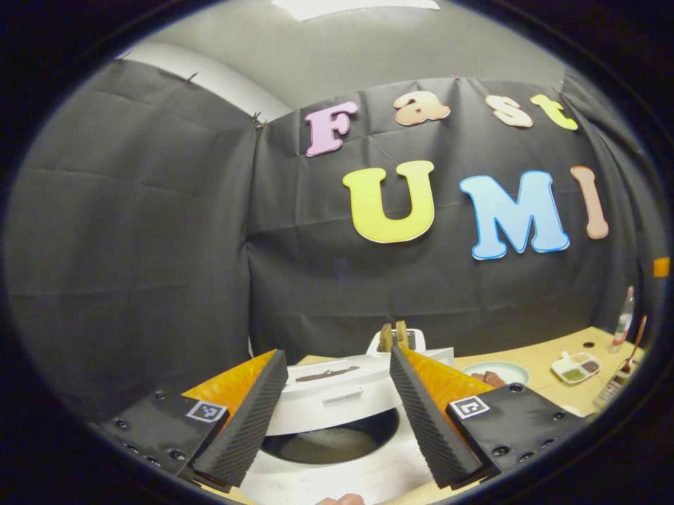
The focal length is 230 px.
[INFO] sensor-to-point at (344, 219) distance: 84 cm
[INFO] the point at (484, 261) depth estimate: 63 cm
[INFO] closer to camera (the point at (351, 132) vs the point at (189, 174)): The point at (189, 174)
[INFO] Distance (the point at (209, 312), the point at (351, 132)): 108 cm
